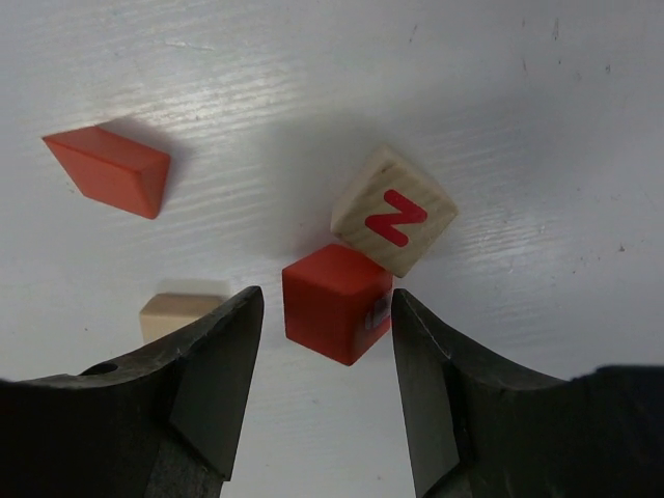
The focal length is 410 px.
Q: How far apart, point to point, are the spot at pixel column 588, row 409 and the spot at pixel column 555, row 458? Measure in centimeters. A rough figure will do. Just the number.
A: 1
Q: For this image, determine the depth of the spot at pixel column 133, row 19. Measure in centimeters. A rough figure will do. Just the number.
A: 13
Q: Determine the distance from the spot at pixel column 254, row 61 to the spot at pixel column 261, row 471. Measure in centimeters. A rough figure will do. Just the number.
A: 20
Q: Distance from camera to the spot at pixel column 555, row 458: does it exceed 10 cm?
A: nope
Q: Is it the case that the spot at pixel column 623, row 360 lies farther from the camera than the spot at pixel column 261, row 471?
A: nope
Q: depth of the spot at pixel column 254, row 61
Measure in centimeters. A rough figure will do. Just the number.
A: 14
